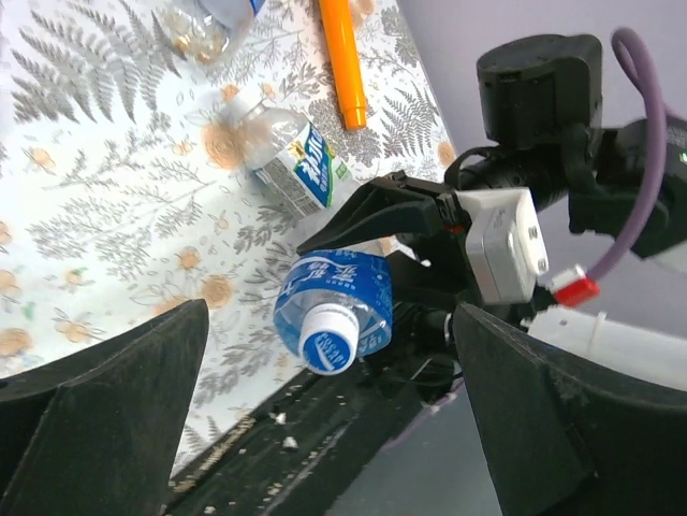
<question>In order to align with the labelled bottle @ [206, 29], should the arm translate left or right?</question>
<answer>left</answer>
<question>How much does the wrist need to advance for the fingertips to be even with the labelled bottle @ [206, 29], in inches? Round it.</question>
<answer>14 inches</answer>
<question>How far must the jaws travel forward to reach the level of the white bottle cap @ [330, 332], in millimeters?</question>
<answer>26 millimeters</answer>
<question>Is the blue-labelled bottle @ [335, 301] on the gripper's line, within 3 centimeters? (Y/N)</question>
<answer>N</answer>
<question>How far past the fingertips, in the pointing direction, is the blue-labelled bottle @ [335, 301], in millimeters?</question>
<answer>52 millimeters</answer>
